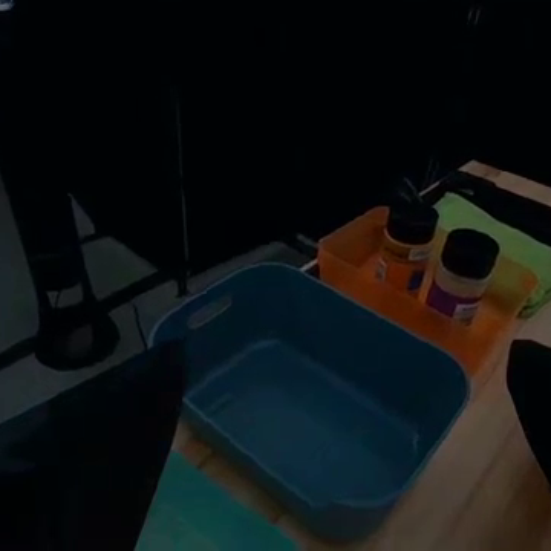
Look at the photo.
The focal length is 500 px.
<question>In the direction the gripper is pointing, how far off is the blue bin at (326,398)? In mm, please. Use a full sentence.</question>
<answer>Along where the gripper points, the separation between its tips and the blue bin at (326,398) is 262 mm.</answer>
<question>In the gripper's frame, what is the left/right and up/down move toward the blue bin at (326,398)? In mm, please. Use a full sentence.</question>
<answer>To center the blue bin at (326,398) on the tool axis, the gripper moves 5 mm right and 181 mm down.</answer>
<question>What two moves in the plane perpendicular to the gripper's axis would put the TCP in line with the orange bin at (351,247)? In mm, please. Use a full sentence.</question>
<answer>The sideways and vertical offset from the gripper's axis to the orange bin at (351,247) is 34 mm right and 90 mm down.</answer>
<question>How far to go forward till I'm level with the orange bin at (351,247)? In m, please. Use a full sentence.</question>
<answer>To be level with the orange bin at (351,247), the gripper must still advance 0.407 m.</answer>
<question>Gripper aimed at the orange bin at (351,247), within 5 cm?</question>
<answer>no</answer>
